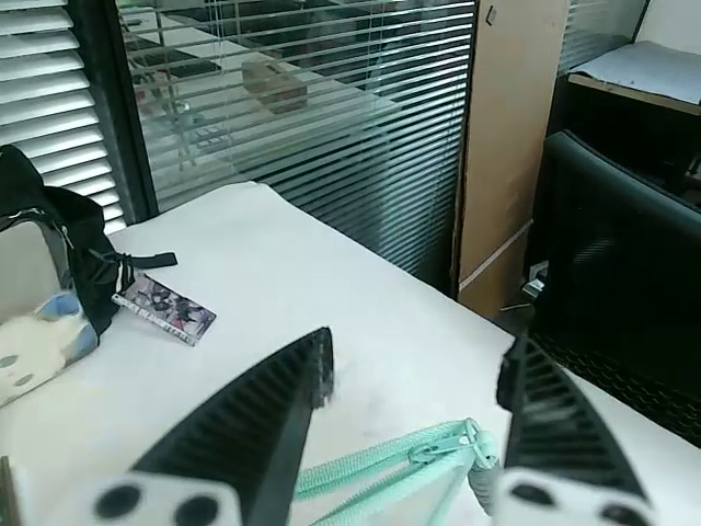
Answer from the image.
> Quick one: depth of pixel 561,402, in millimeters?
Its depth is about 101 millimeters.
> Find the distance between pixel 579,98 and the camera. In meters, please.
Roughly 1.408 meters.
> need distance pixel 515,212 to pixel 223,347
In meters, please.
Around 1.054 meters, point to point.
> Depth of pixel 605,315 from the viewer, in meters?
Pixel 605,315 sits about 0.635 meters away.
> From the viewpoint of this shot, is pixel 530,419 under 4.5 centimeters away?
No
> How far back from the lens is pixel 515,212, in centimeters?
Estimated at 137.5 centimeters.
